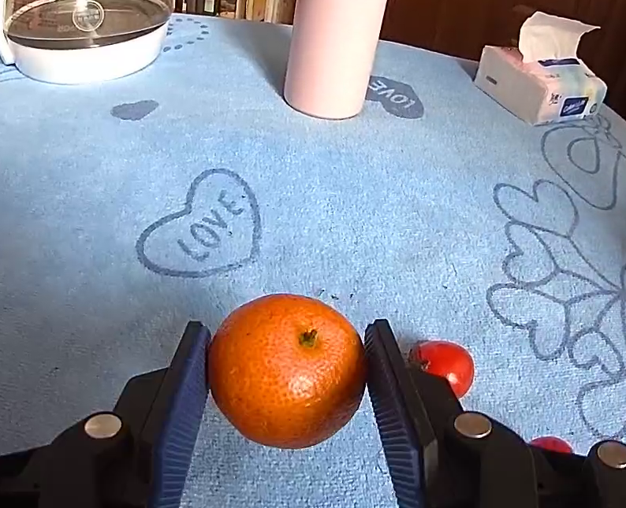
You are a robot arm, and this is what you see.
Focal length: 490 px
1. What's farther from the viewpoint: point (84, 476) or point (241, 219)?
point (241, 219)
2. If I'm looking through this camera, how far away is point (444, 16) (centimetres)? Just the number.
106.1
3. Please report the distance between the lens and point (396, 332). In centimetres, please. Just the number.
21.1
4. At what distance from the camera does point (416, 202) appear (centimetres)? Just the number.
28.5
5. Could you figure out which of point (298, 334) and point (118, 102) is farther away?
point (118, 102)
